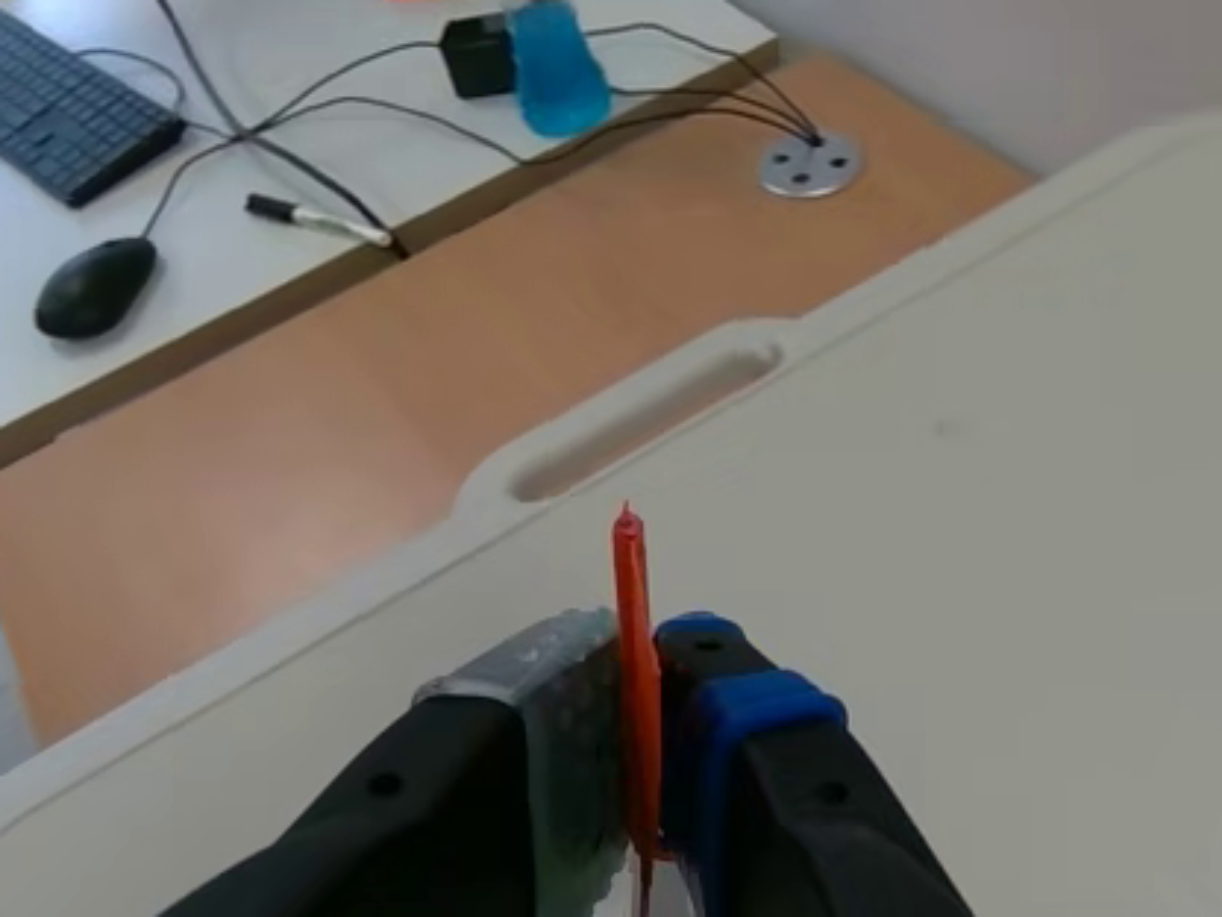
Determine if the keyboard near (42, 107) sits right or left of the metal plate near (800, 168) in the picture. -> left
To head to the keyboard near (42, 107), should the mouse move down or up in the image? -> up
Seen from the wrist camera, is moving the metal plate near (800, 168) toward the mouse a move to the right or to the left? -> left
